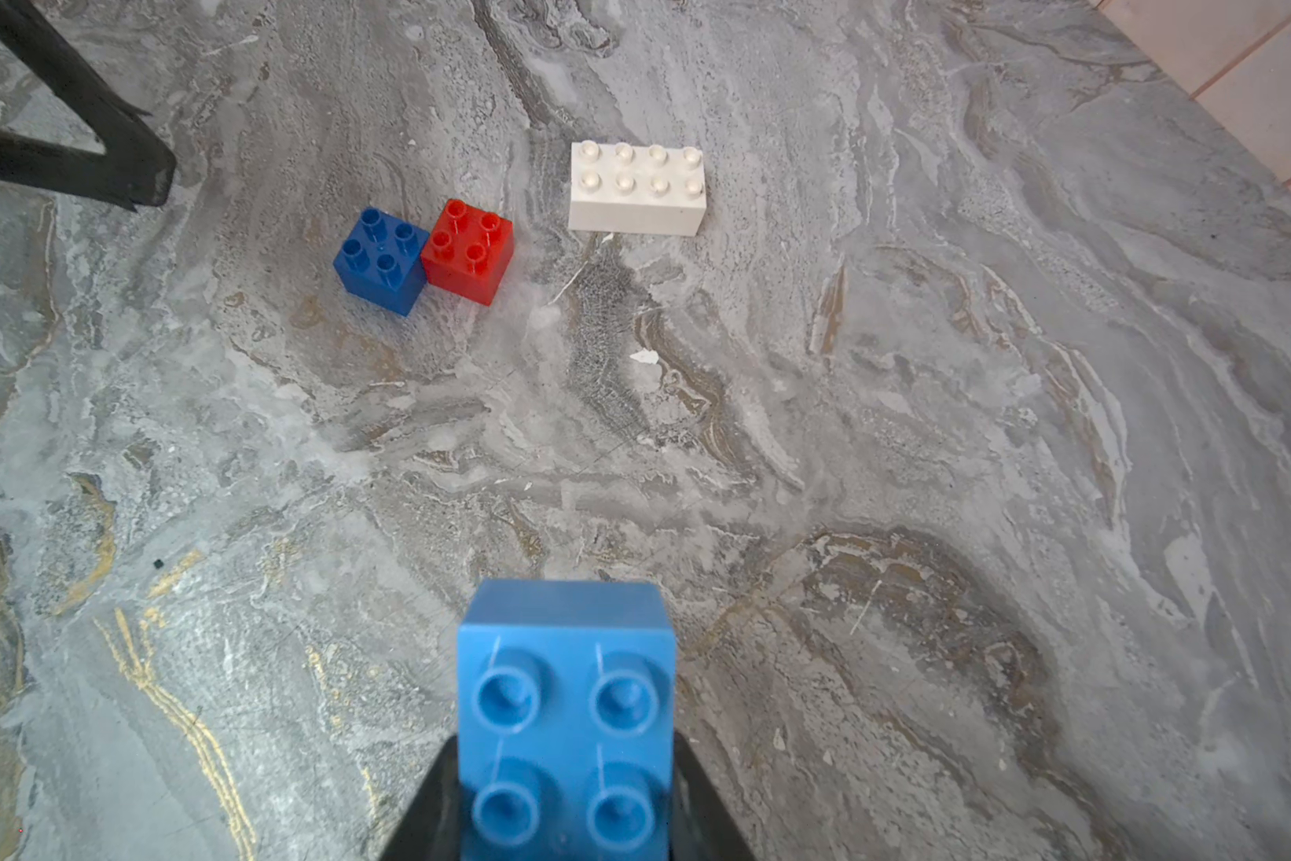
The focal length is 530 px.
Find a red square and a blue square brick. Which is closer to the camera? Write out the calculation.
Red square: pixel (469, 250), depth ≈ 23.2 cm
Blue square brick: pixel (563, 650), depth ≈ 8.0 cm
Comparison: 8.0 < 23.2
Closer: blue square brick
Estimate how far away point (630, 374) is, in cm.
24.4
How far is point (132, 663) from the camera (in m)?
0.200
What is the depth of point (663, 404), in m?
0.241
